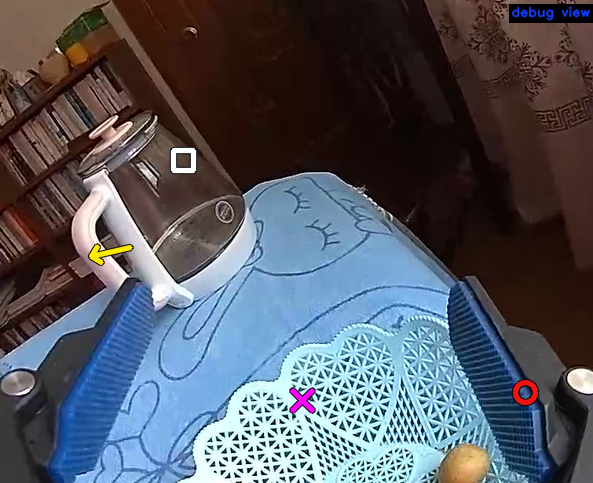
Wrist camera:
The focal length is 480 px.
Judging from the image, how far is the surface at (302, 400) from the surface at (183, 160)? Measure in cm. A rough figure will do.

Roughly 30 centimeters in a straight line.

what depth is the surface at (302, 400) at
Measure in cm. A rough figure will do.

29 centimeters.

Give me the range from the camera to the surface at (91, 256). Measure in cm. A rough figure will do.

The camera is 42 centimeters from the surface at (91, 256).

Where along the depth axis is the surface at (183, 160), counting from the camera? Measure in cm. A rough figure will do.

49 centimeters.

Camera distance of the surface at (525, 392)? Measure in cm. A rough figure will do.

Roughly 8 centimeters from the viewpoint.

